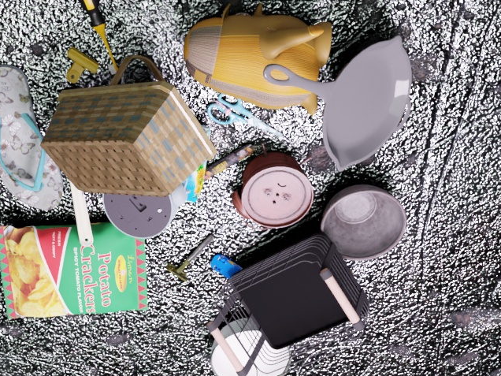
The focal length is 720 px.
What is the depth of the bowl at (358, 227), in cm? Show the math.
Edges: (320, 224), (406, 224)
Actual size across the line of sight ≈ 14.9 cm
Apparent size = 406 - 320 = 86 px
Depth = focal length * actual size / apparent size = 720 * 14.9 / 86 = 124.7 cm
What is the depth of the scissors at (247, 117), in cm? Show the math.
Edges: (206, 115), (282, 134)
Actual size across the line of sight ≈ 12.9 cm
Apparent size = sqrt((282 - 206)^2 + (134 - 115)^2) = 78 px
Depth = focal length * actual size / apparent size = 720 * 12.9 / 78 = 119.1 cm
